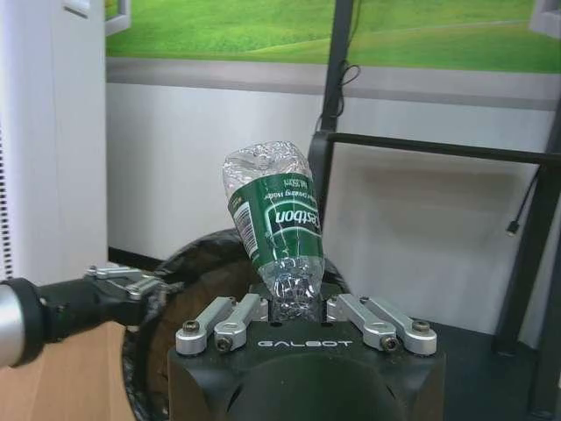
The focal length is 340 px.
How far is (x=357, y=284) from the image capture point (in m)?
1.070

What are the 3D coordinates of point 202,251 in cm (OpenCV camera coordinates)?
(-8.1, 4.4, 39.0)

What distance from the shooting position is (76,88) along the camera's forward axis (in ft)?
2.799

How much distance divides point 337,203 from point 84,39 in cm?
80.2

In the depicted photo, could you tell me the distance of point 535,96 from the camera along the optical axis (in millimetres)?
835

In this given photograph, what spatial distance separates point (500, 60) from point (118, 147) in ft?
4.005

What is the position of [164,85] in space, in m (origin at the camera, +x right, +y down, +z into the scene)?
(-0.372, -0.430, 1.155)

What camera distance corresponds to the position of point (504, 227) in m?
0.909

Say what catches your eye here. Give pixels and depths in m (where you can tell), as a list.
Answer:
- bin (196, 264): 0.395 m
- bottle (276, 223)

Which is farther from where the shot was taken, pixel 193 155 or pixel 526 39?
pixel 193 155

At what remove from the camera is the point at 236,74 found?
3.501 feet

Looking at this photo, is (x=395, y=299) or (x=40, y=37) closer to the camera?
(x=40, y=37)

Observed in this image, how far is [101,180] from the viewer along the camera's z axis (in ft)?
3.222

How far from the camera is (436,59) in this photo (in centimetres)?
88.6

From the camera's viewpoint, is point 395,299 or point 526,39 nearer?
point 526,39

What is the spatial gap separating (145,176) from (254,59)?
57.0cm

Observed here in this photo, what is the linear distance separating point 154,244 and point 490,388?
1.111 metres

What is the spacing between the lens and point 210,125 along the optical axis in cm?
113.0
